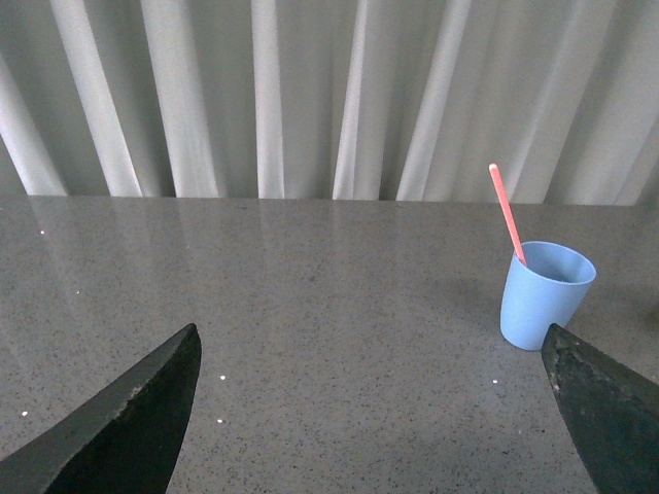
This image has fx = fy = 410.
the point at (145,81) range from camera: 65.6 cm
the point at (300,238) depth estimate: 63.7 cm
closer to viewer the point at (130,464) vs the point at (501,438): the point at (130,464)
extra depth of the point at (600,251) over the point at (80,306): 14.0 cm
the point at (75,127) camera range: 69.6 cm
